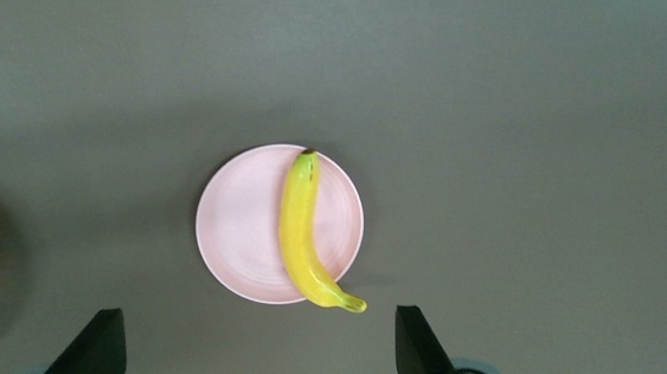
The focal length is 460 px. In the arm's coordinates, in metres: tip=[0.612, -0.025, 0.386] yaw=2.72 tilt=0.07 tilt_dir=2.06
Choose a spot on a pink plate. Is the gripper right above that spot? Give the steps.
Pink plate: pixel (238, 205)
Where the gripper would land: (260, 149)
Gap right in the picture ≈ -0.027 m
Gap up in the picture ≈ -0.068 m
Picture right, in the arm's axes = (cos(yaw), sin(yaw)) = (cos(2.72), sin(2.72)) = (-0.912, 0.409)
Picture up, in the arm's axes = (-sin(yaw), cos(yaw)) = (-0.409, -0.912)
Move = gap right · picture right + gap up · picture up = -0.027 · (-0.912, 0.409) + (-0.068) · (-0.409, -0.912) = (0.052, 0.051) m
New position = tip + move = (0.612, -0.025) + (0.052, 0.051) = (0.664, 0.026) m
Length of the move = √(0.052² + 0.051²) = 0.073 m
Lined up (within 0.02 m)? 0.073 ≥ 0.02, so no
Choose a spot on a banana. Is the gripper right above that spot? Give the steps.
Banana: pixel (307, 273)
Where the gripper would land: (260, 149)
Gap right in the picture ≈ 0.051 m
Gap up in the picture ≈ -0.143 m
Picture right, in the arm's axes = (cos(yaw), sin(yaw)) = (cos(2.72), sin(2.72)) = (-0.912, 0.409)
Picture up, in the arm's axes = (-sin(yaw), cos(yaw)) = (-0.409, -0.912)
Move = gap right · picture right + gap up · picture up = 0.051 · (-0.912, 0.409) + (-0.143) · (-0.409, -0.912) = (0.012, 0.151) m
New position = tip + move = (0.612, -0.025) + (0.012, 0.151) = (0.624, 0.126) m
Length of the move = √(0.012² + 0.151²) = 0.151 m
Lined up (within 0.02 m)? 0.151 ≥ 0.02, so no
